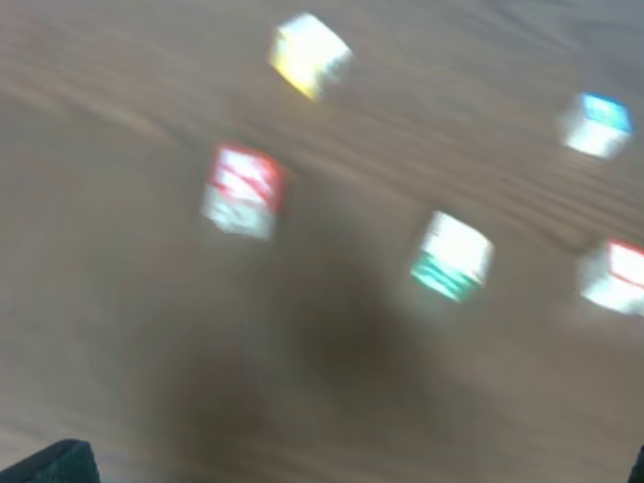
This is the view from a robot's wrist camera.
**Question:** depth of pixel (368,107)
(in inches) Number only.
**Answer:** 15.7

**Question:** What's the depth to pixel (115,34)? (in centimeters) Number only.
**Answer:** 37.3

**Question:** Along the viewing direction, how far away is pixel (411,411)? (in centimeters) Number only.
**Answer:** 29.7

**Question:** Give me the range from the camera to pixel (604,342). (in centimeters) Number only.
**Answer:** 35.0

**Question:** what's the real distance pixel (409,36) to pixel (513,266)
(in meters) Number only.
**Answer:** 0.202

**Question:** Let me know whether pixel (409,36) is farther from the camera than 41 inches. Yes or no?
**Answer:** no

